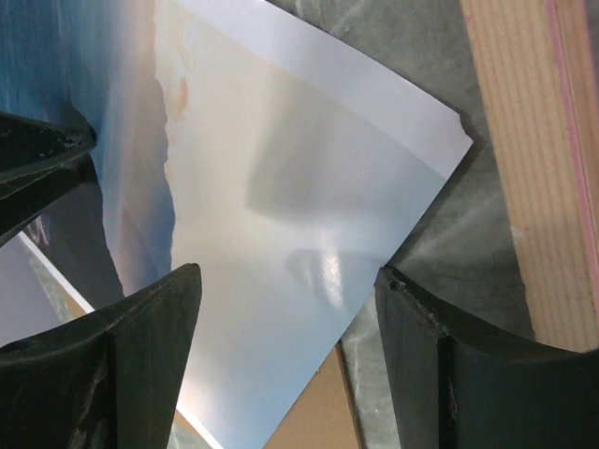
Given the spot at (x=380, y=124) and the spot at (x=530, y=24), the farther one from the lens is the spot at (x=380, y=124).
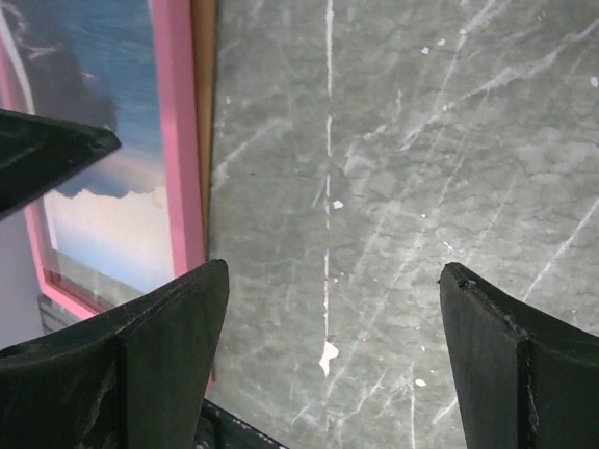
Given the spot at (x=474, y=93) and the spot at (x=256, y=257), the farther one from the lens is the spot at (x=256, y=257).
